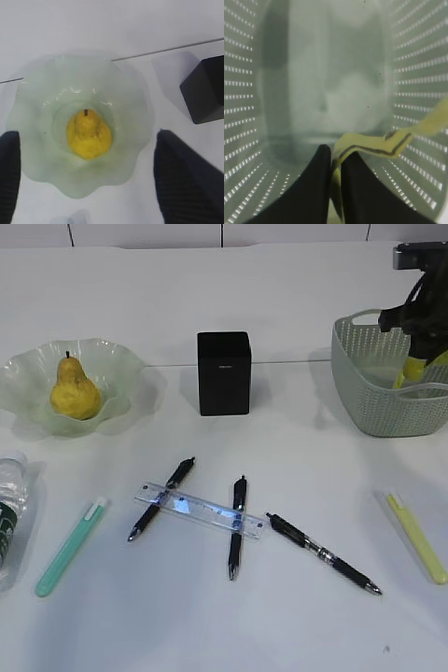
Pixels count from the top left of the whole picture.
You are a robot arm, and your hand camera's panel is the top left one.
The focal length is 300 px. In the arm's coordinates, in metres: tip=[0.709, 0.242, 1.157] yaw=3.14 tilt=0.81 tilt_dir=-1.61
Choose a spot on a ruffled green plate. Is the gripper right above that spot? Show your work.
Ruffled green plate: pixel (38, 169)
Where the gripper would land: (72, 198)
Error right in the image ≈ -0.050 m
Error up in the image ≈ 0.039 m
Image right, in the arm's axes = (cos(yaw), sin(yaw)) = (cos(3.14), sin(3.14)) = (-1.000, 0.002)
Image up, in the arm's axes = (-sin(yaw), cos(yaw)) = (-0.002, -1.000)
Move = error right × image right + error up × image up = -0.050 × (-1.000, 0.002) + 0.039 × (-0.002, -1.000) = (0.050, -0.039) m
New position = tip + move = (0.709, 0.242) + (0.050, -0.039) = (0.759, 0.203) m
Length of the move = √(0.050² + (-0.039)²) = 0.063 m
Lined up (within 0.02 m)? 0.063 ≥ 0.02, so no
